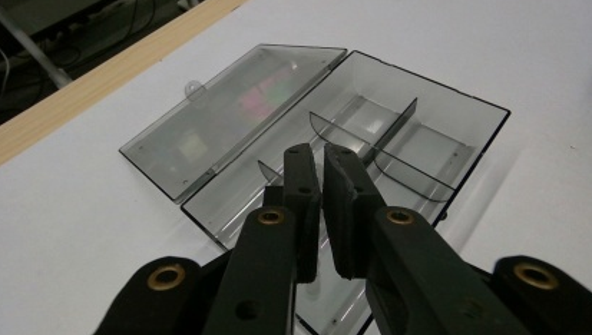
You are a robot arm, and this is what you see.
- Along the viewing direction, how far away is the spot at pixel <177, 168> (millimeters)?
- Depth: 261 millimeters.
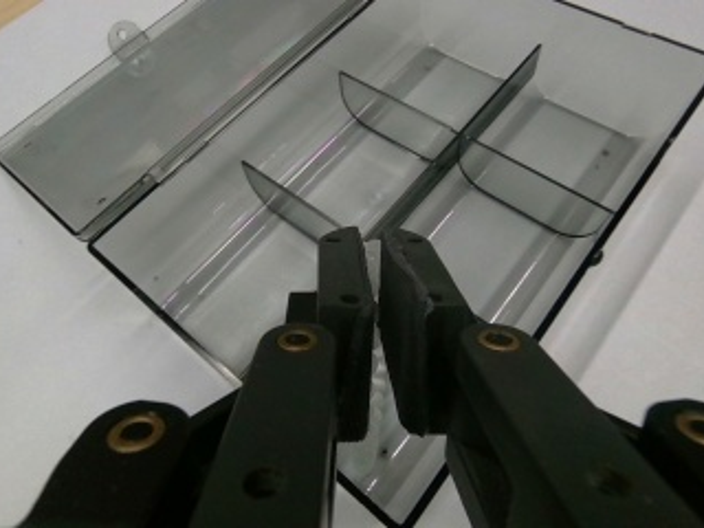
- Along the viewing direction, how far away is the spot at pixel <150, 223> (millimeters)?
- Depth: 199 millimeters.
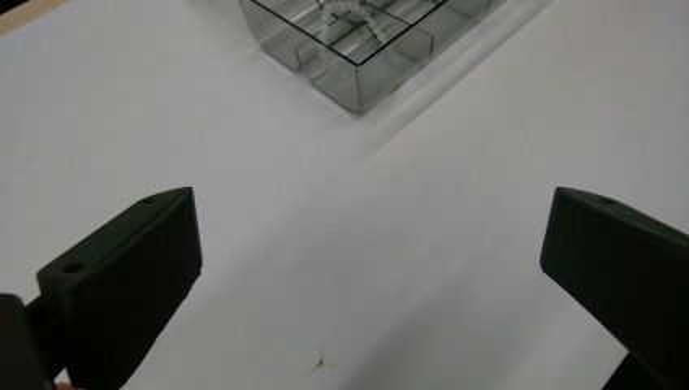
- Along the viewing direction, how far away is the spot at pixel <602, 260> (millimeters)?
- Depth: 76 millimeters.
